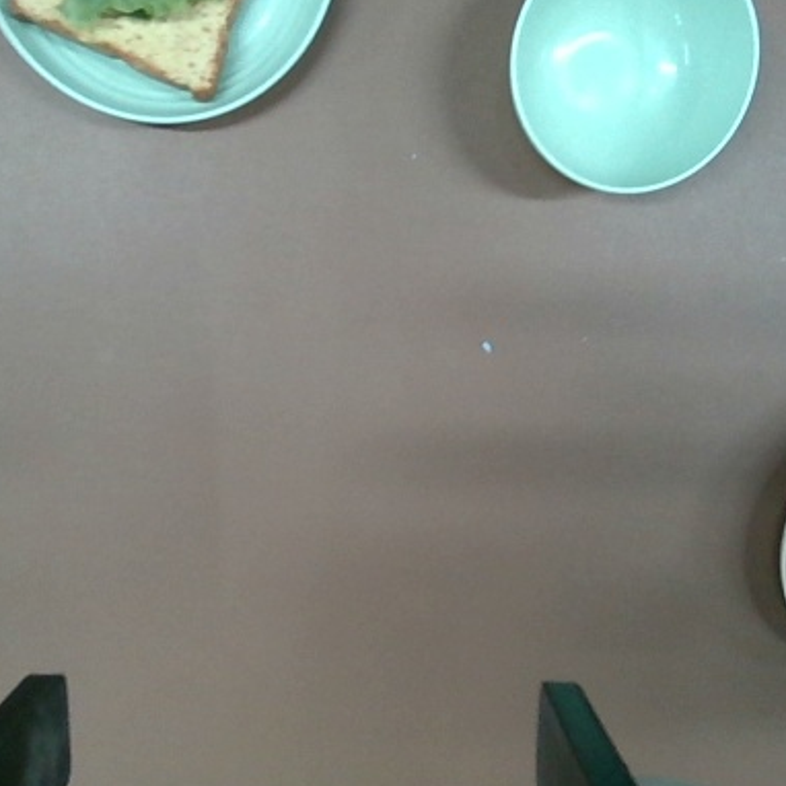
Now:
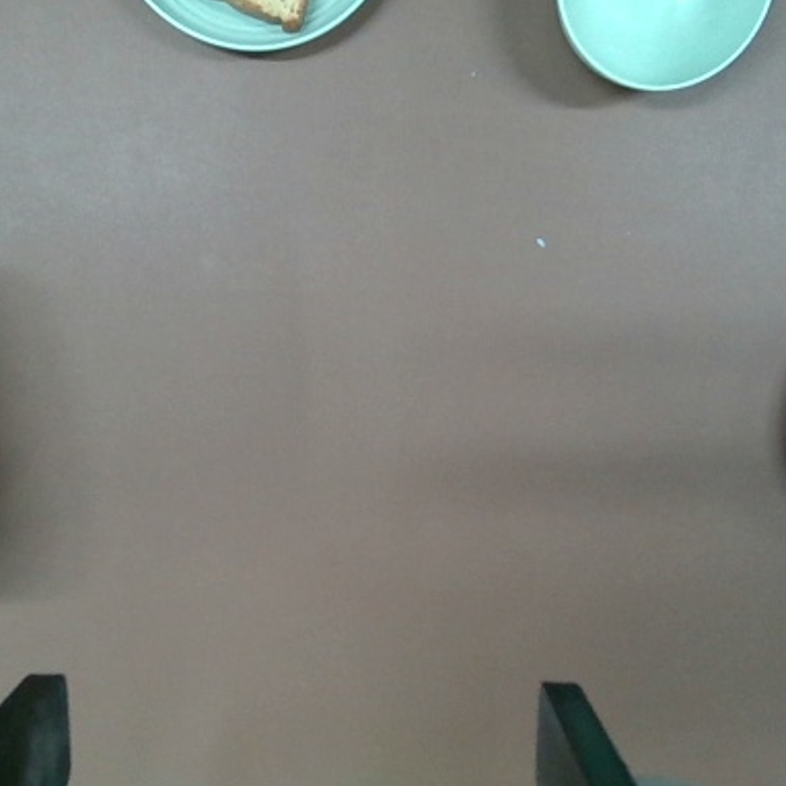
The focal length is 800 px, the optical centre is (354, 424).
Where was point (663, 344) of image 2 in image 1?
[619, 460]
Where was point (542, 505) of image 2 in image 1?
[481, 631]
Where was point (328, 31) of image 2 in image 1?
[246, 103]
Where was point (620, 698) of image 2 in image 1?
out of view
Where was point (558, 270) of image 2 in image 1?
[505, 378]
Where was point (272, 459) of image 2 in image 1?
[178, 580]
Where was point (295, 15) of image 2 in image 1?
[206, 84]
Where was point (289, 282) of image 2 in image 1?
[198, 384]
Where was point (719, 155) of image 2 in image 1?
[685, 256]
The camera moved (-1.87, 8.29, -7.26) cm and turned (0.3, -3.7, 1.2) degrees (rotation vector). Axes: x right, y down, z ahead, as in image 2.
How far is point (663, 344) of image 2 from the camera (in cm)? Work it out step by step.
Match in image 1: (619, 460)
Lens distortion: small
With the camera's turn undone = (619, 460) rotated by (-0.3, 3.7, -1.2) degrees = (678, 459)
Shift in y = 459 - 344 = 115 px
Pixels from centre = 459 - 424 = 35 px
Depth = (focal length · move down - pixels from centre · move ahead) / shift = (800 · 8.29 - 35 · (-7.26)) / 115 = (6632 - (-254.1)) / 115 = 6886.1 / 115 = 59.9 cm
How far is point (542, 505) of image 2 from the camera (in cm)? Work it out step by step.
Match in image 1: (481, 631)
Lens distortion: small
With the camera's turn undone = (481, 631) rotated by (-0.3, 3.7, -1.2) degrees = (539, 635)
Shift in y = 635 - 505 = 130 px
Pixels from centre = 635 - 424 = 211 px
Depth = (focal length · move down - pixels from centre · move ahead) / shift = (800 · 8.29 - 211 · (-7.26)) / 130 = (6632 - (-1531.86)) / 130 = 8163.86 / 130 = 62.8 cm
